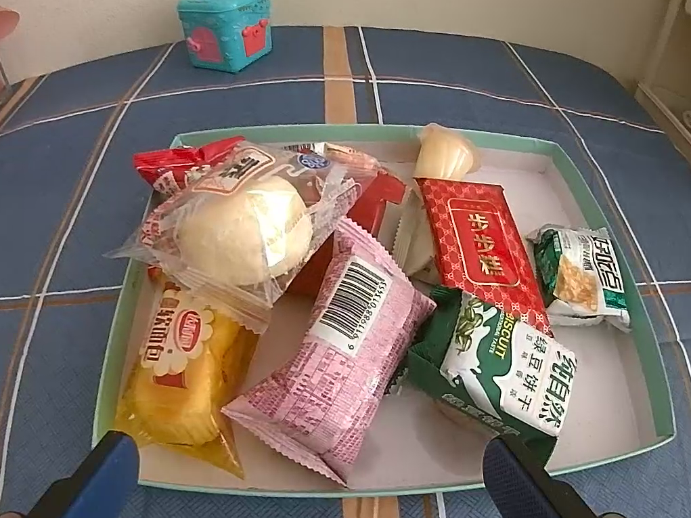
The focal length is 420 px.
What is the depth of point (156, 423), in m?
0.157
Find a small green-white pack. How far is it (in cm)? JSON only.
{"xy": [581, 269], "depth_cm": 20.1}
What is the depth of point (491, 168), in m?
0.283
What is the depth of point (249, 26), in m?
0.342
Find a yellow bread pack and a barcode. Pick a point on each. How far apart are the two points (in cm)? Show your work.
Yellow bread pack: at (182, 377), depth ≈ 15.7 cm
Barcode: at (353, 300), depth ≈ 16.8 cm
Difference in the image plane ≈ 7.4 cm
Depth difference = 16.8 - 15.7 = 1.1 cm
Straight-line distance = √(difference in the image plane² + depth difference²) = √(7.4² + 1.1²) = 7.5 cm
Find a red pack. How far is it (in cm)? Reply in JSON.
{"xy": [483, 248], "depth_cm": 20.3}
